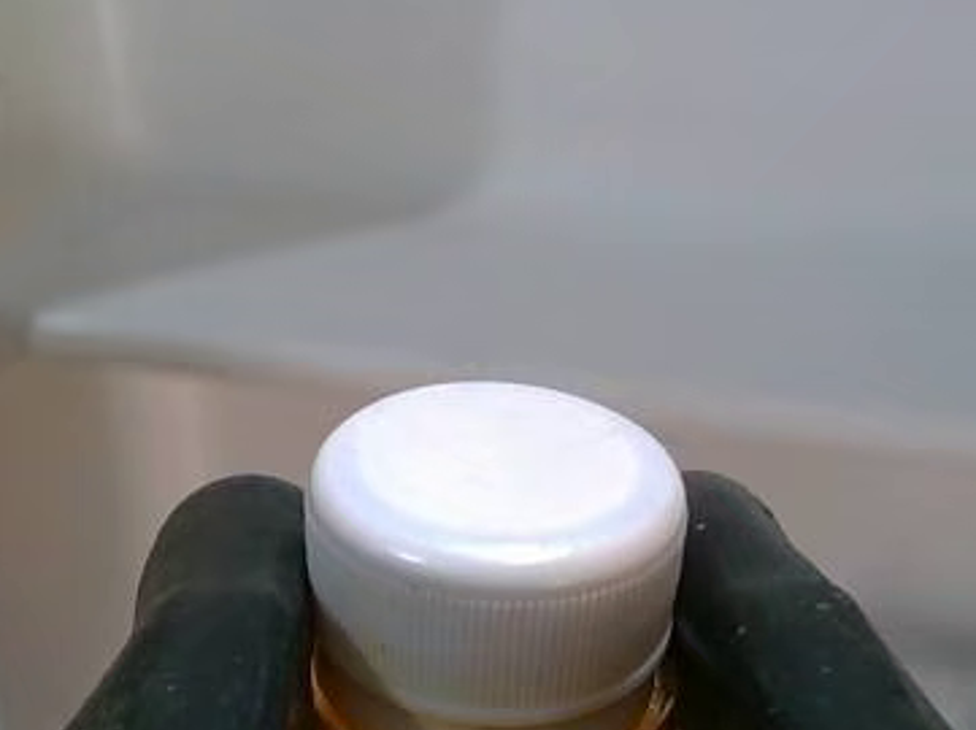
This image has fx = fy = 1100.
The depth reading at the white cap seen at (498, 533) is 2.8 in.
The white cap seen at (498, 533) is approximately 1.0 in in width.
